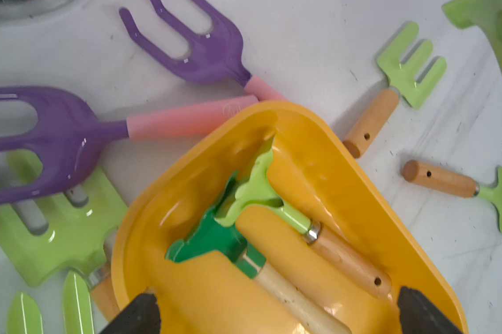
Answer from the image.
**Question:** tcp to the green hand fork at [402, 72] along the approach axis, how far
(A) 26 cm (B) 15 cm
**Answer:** A

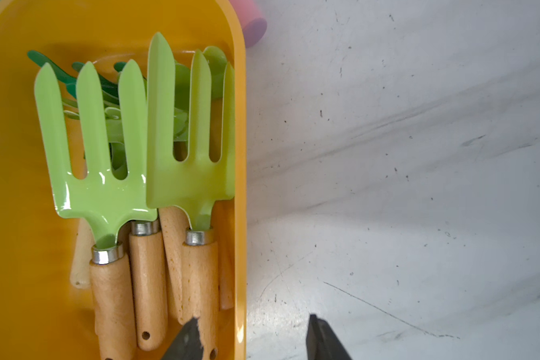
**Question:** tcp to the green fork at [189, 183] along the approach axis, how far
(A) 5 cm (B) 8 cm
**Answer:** B

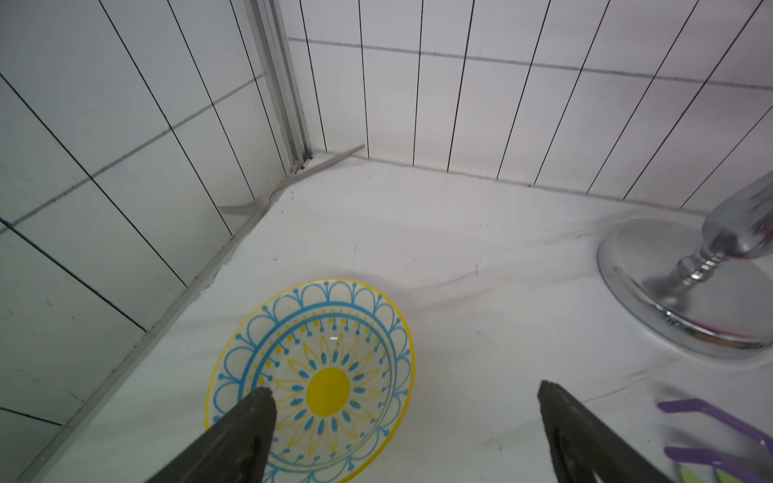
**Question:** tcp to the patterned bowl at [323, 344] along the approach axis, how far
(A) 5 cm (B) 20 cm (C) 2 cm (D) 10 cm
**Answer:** D

